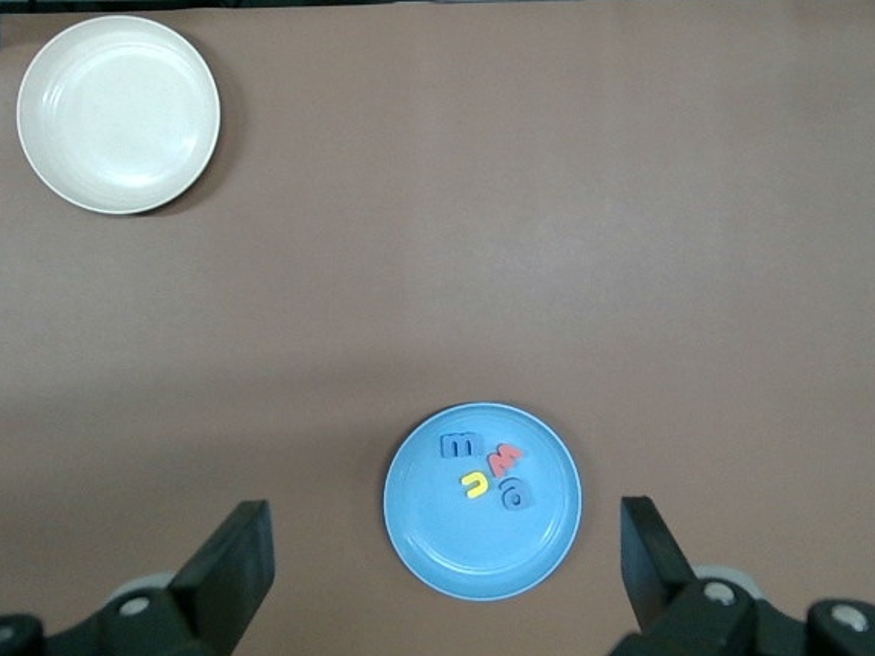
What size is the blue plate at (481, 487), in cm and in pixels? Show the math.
Real span ≈ 19.7 cm
Opposite edges: (482, 402), (482, 600)
Apparent span = 600 - 402 = 198 px
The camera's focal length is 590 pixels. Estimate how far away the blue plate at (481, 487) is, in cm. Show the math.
Depth = focal length * real span / apparent span = 590 * 19.7 / 198 = 58.7 cm
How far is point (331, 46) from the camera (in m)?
0.617
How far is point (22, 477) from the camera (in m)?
0.596
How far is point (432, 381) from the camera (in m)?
0.612
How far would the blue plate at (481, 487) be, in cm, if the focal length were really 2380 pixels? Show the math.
Depth = focal length * real span / apparent span = 2380 * 19.7 / 198 = 236.8 cm
